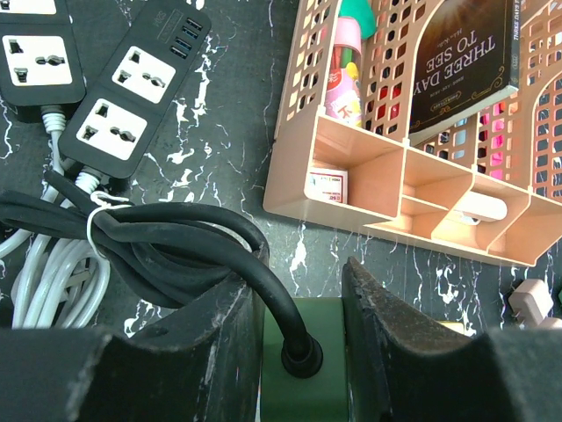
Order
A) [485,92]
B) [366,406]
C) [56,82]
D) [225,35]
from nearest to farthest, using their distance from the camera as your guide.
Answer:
[366,406]
[56,82]
[485,92]
[225,35]

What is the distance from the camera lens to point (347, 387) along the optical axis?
10.8 centimetres

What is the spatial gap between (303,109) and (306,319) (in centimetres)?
21.8

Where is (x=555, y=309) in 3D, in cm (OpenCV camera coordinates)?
(37.2, 13.3, 48.1)

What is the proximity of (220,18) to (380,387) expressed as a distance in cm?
35.8

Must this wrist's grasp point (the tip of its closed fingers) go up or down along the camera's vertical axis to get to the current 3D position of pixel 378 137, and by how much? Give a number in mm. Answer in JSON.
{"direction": "up", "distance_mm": 77}

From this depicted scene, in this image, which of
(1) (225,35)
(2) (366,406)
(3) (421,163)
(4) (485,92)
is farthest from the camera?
(1) (225,35)

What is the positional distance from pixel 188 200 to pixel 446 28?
0.293m

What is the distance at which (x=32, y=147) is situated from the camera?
28.5 cm

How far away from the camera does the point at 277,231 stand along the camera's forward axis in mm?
347

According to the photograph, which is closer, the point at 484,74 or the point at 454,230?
the point at 484,74

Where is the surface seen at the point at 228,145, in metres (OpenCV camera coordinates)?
(-0.045, -0.058, 0.340)

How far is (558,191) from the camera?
40.7 centimetres

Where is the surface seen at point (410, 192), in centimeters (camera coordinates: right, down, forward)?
(13.7, -1.9, 39.2)

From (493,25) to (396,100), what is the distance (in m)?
0.097

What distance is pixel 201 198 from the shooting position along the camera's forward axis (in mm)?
327

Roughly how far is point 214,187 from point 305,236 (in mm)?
94

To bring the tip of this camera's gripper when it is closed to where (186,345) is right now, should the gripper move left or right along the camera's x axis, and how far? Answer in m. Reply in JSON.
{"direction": "left", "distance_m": 0.023}

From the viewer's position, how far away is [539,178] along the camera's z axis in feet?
1.558

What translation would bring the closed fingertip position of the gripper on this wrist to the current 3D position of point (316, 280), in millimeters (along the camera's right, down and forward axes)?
(25, 47, 207)

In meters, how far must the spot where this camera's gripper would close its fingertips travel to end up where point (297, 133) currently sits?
0.174

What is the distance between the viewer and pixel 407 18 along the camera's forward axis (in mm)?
342

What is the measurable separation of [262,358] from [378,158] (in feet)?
0.802

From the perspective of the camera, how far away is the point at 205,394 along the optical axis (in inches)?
2.58

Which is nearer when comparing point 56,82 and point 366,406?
point 366,406

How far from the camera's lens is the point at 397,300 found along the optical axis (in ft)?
0.308

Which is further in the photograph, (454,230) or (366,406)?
(454,230)
